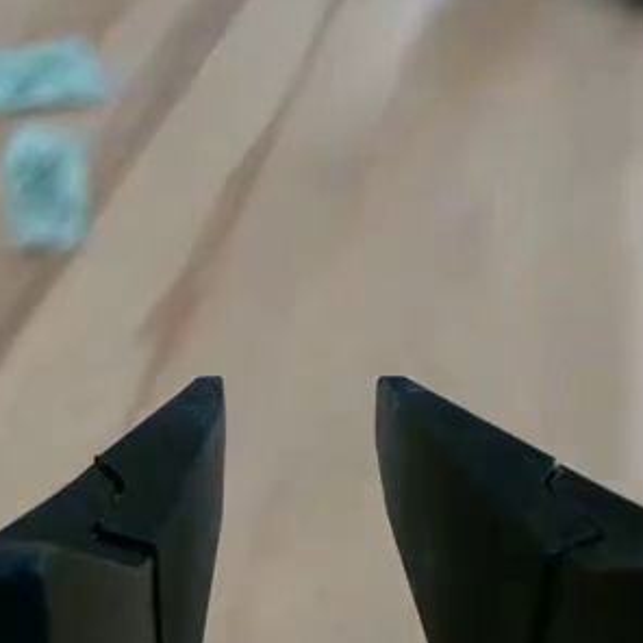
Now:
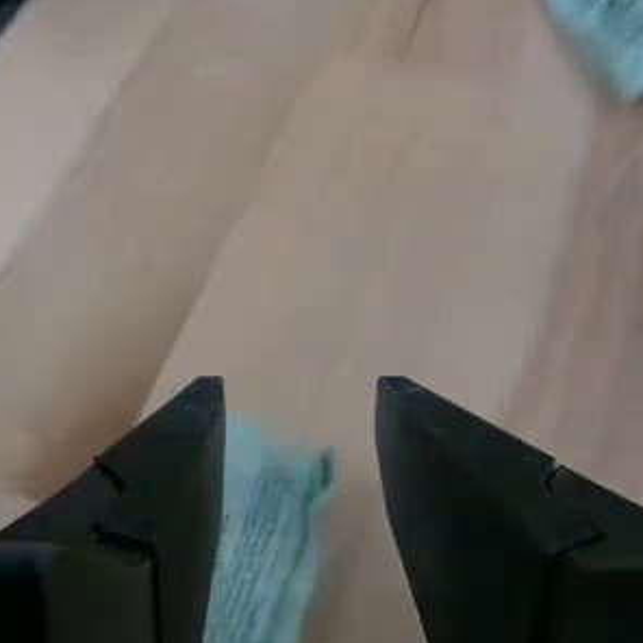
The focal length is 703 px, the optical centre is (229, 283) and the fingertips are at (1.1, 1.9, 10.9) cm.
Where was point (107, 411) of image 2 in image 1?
out of view
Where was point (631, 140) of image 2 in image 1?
[6, 276]
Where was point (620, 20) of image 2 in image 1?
[36, 193]
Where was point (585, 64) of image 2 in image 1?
[0, 218]
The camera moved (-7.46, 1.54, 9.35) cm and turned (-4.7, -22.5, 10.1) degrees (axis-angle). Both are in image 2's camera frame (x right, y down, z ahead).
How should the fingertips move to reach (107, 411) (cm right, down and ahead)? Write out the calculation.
Match in image 1: out of view, so can't triangulate
Depth by eye ≈ 14.4 cm
Right of the camera = (x − centre x) × depth ÷ focal length = (107 − 229) × 14.4 ÷ 703 = -2.5 cm
Down from the camera = (y − centre y) × depth ÷ focal length = (411 − 283) × 14.4 ÷ 703 = 2.6 cm
From the fingertips = (right, down, depth) − fingertips = (-2.5, 2.6, 14.4) − (1.1, 1.9, 10.9) = (-3.6, 0.7, 3.5) cm
Between the fingers? no
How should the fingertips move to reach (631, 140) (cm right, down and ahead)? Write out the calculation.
Match in image 1: (6, 276)
Lens distortion: small
Corrected for the turn = (6, 276) rotated by (4.7, 22.5, -10.1) degrees = (285, 233)
Disparity in x = 285 − 631 = -346 px
Pixels from centre = 285 − 229 = 56 px
Depth = (focal length × move right − pixels from centre × move ahead) ÷ disparity = (703 × (-7.46) − 56 × 9.35) ÷ (-346) = (-5244.38 − 523.6) ÷ (-346) = -5767.98 ÷ (-346) = 16.7 cm
Right of the camera = (x − centre x) × depth ÷ focal length = (631 − 229) × 16.7 ÷ 703 = 9.5 cm
Down from the camera = (y − centre y) × depth ÷ focal length = (140 − 283) × 16.7 ÷ 703 = -3.4 cm
From the fingertips = (right, down, depth) − fingertips = (9.5, -3.4, 16.7) − (1.1, 1.9, 10.9) = (8.4, -5.3, 5.8) cm
Between the fingers? no
